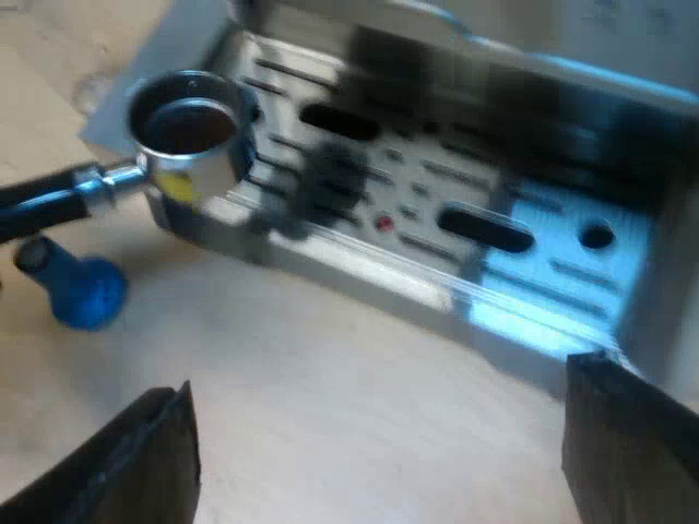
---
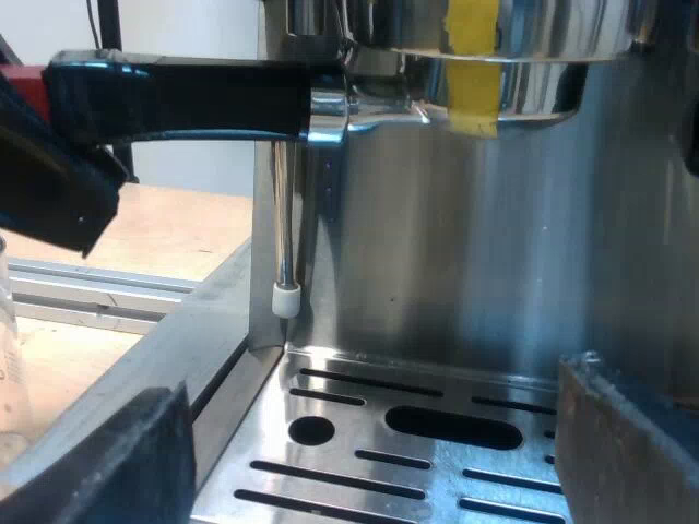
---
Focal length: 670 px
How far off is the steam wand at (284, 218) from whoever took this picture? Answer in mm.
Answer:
295
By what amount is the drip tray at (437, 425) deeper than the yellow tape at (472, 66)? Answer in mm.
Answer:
95
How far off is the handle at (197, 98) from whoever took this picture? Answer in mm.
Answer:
190
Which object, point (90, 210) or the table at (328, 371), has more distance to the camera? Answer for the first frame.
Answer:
table at (328, 371)
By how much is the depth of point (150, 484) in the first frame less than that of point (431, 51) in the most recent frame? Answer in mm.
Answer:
81
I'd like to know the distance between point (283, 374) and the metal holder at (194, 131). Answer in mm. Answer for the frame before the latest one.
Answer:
156
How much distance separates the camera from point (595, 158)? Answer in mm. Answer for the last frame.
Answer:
265
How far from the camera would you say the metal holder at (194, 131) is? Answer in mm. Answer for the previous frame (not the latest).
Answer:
340
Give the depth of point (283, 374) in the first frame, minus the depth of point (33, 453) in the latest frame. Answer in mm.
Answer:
147
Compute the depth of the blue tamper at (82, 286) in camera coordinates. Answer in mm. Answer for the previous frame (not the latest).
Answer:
424
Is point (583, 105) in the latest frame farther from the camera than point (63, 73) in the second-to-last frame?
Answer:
no
